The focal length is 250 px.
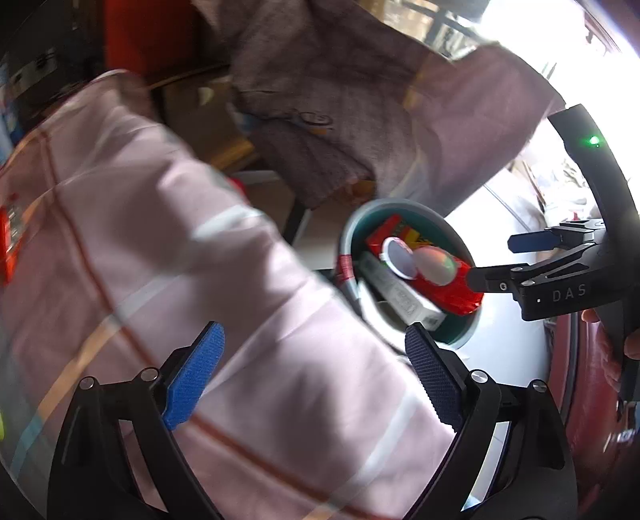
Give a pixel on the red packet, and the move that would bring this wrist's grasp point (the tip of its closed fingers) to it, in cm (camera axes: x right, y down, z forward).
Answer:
(455,295), offset (19.6, 1.4, 16.7)

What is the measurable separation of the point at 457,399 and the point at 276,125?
16.26 inches

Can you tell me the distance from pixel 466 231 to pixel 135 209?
4.169 feet

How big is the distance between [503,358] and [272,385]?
3.588 ft

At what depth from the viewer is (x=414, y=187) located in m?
0.470

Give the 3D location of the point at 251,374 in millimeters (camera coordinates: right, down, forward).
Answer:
(-36, 67, 130)

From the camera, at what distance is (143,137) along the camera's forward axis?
0.592ft

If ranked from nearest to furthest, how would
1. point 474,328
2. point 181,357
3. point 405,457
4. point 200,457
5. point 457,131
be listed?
point 181,357 → point 200,457 → point 405,457 → point 474,328 → point 457,131

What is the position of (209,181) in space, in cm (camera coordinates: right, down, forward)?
(-9.0, -6.8, 19.5)

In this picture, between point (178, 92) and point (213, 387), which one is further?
point (178, 92)

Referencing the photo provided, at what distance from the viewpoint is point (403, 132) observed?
0.388m

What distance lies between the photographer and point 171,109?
378mm

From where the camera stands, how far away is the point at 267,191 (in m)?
0.878

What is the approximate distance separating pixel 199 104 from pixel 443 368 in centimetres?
60.0

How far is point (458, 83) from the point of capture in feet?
1.245

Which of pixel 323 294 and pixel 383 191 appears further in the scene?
pixel 383 191

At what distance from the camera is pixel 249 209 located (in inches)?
7.84

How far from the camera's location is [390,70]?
42.8 cm

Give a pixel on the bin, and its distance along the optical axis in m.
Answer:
(404, 276), 0.320 m
